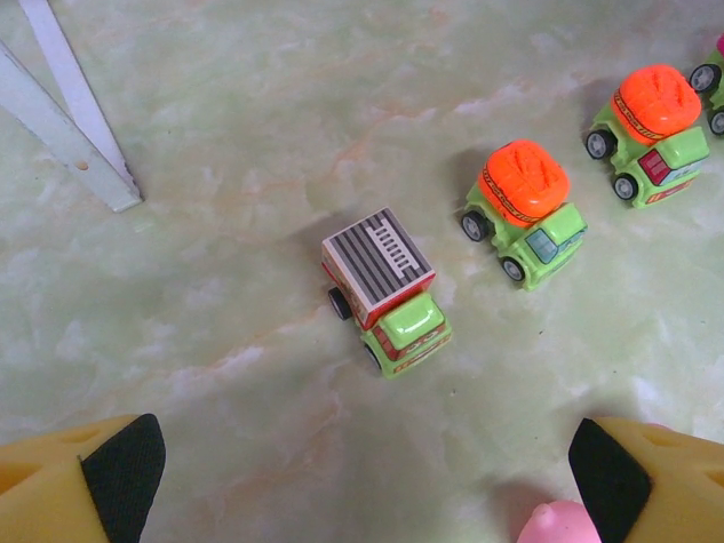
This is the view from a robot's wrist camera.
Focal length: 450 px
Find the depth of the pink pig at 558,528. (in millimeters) about 132 mm
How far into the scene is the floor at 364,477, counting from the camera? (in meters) about 0.156 m
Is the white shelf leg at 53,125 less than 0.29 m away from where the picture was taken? yes
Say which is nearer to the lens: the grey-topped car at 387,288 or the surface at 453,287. the grey-topped car at 387,288
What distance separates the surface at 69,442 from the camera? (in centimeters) about 7.6 cm
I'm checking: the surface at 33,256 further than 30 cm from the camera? no
